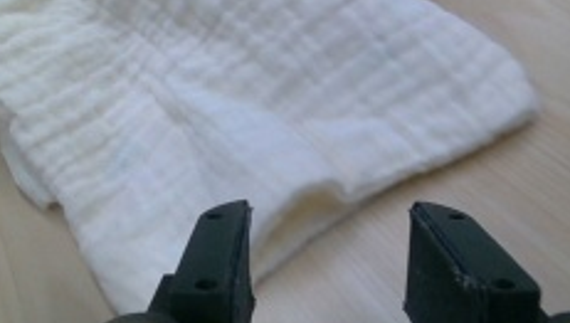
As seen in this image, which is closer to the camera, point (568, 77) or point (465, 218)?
point (465, 218)

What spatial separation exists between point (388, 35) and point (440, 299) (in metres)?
0.110

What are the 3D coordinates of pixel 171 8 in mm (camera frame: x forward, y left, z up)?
(190, 39, 52)

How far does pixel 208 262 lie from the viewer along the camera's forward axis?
79mm

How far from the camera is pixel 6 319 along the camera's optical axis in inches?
6.22

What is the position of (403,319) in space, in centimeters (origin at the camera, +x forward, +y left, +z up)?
(13.6, -3.1, -4.1)

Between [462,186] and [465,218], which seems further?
[462,186]

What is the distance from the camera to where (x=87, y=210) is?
0.535 ft

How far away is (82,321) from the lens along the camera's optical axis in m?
0.152

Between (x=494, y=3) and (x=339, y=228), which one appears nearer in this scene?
(x=339, y=228)

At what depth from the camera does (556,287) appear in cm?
13.4

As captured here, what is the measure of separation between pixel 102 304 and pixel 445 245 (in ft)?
0.360

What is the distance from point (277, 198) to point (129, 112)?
64 millimetres

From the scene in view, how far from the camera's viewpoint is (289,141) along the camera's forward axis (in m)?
0.164

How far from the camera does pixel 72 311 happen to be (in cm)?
15.5

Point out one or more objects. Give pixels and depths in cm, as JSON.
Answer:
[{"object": "cloth", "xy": [243, 65], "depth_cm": 18.1}]

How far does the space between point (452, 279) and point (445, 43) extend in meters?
0.113

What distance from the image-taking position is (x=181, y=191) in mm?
161
